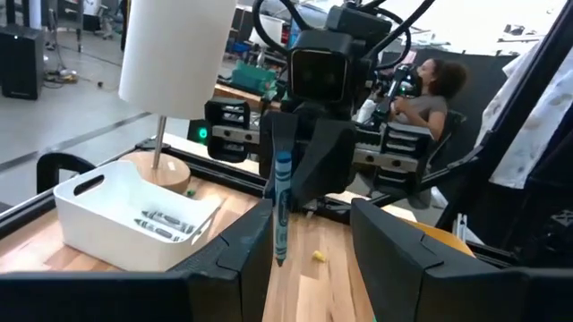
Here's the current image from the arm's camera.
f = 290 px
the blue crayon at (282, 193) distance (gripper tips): 6 cm
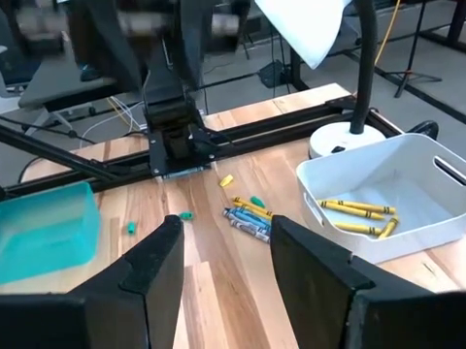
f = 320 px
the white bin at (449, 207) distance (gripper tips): 44 cm
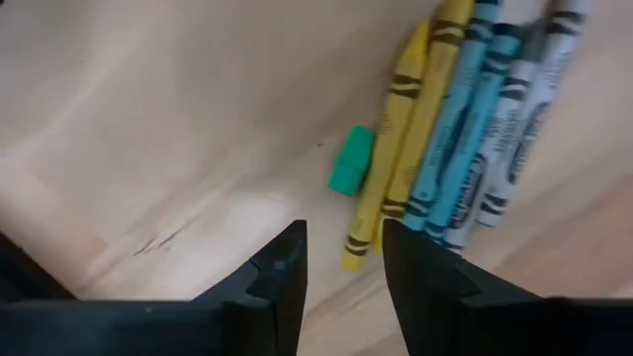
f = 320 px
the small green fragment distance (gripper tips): 2 cm
